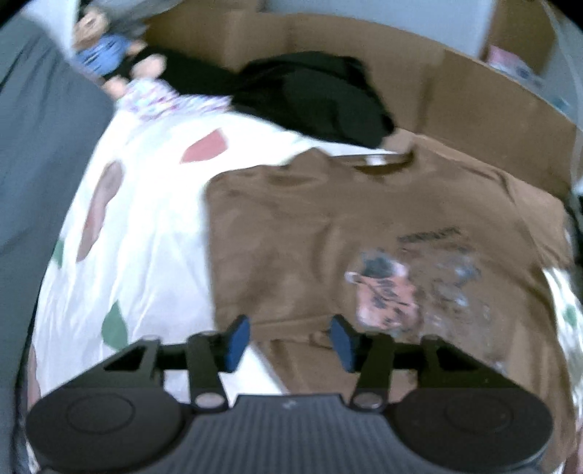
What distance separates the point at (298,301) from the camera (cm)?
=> 31.3
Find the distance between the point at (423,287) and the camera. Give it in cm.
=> 31.8
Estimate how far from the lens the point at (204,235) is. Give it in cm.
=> 34.4
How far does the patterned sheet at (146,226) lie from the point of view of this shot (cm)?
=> 34.2
